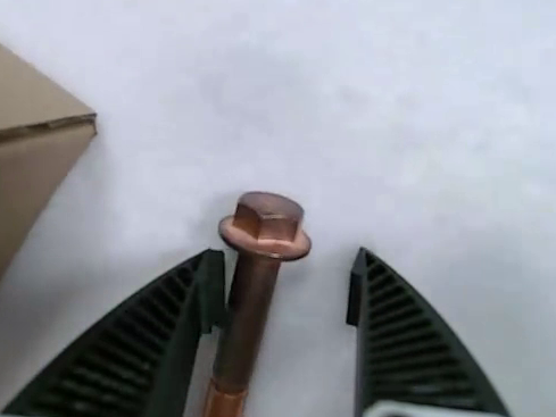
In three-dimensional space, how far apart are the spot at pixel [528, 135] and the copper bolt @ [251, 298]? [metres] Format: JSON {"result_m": 0.069}
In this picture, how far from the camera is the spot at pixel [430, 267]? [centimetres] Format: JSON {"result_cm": 12.3}
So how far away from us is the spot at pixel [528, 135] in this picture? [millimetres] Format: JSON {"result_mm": 114}
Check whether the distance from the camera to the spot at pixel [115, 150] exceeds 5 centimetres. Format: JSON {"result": true}
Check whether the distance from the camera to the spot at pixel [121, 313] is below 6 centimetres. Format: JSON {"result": false}
